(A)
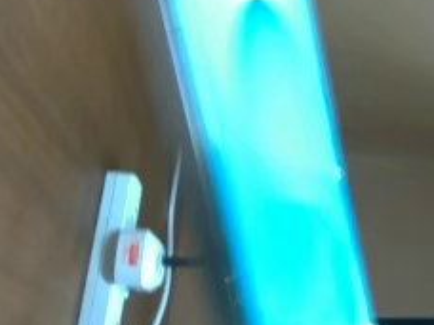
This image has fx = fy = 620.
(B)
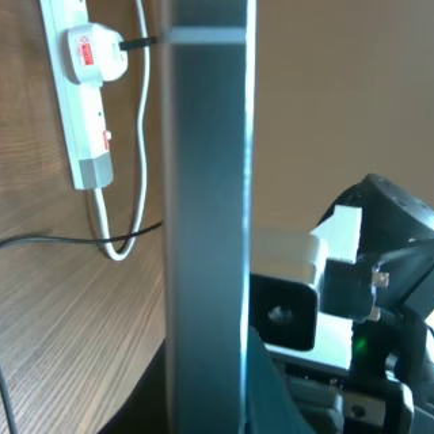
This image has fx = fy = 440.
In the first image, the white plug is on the left.
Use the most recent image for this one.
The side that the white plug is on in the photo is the left.
